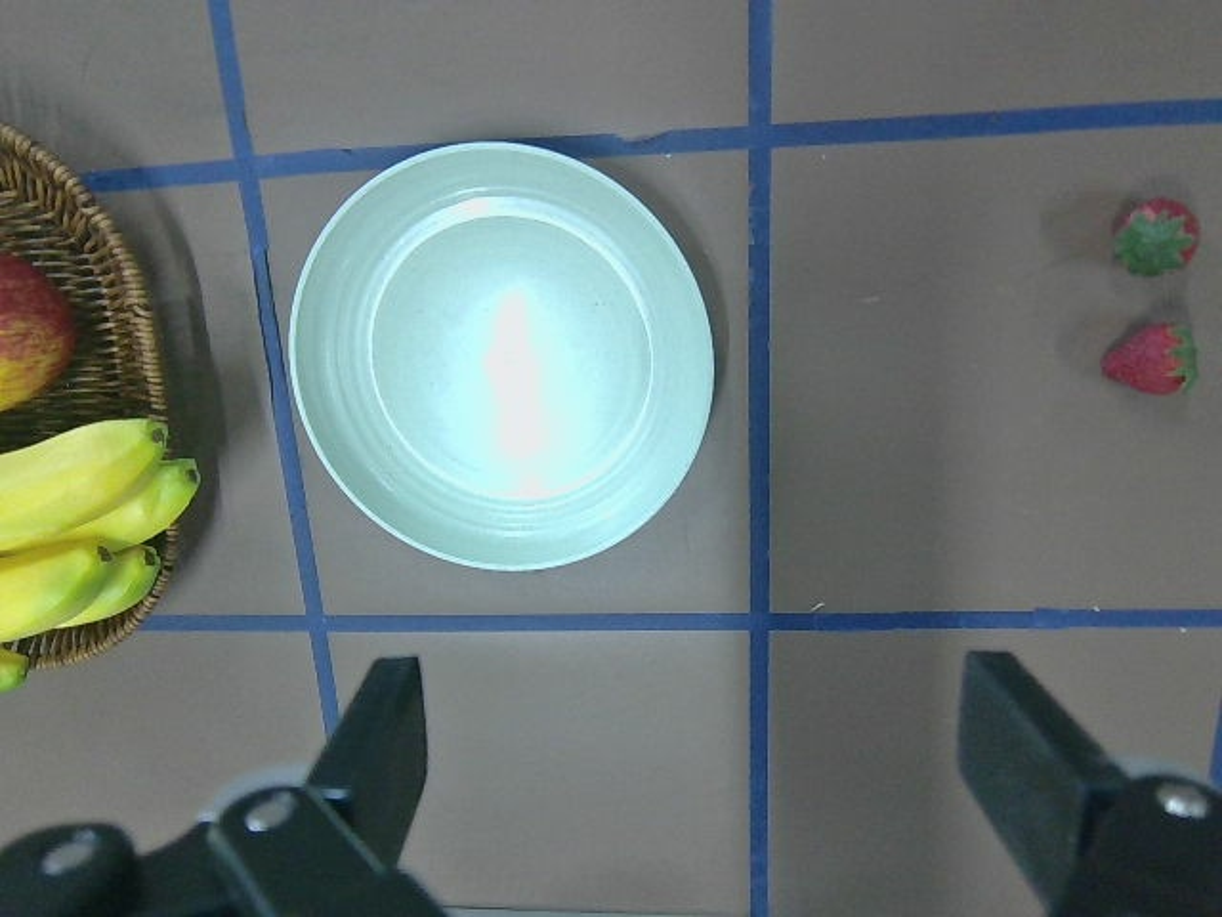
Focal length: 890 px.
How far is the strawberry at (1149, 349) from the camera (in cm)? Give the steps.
Actual size ≈ 2.9 cm
Edges: (1149, 325), (1149, 392)
Apparent size = 392 - 325 = 67 px
Depth = focal length * actual size / apparent size = 890 * 2.9 / 67 = 38.5 cm
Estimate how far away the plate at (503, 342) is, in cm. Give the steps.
Actual size ≈ 19.6 cm
Edges: (501, 144), (501, 568)
Apparent size = 568 - 144 = 424 px
Depth = focal length * actual size / apparent size = 890 * 19.6 / 424 = 41.1 cm
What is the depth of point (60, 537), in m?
0.397
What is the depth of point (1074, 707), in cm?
46.0
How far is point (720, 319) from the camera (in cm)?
41.8
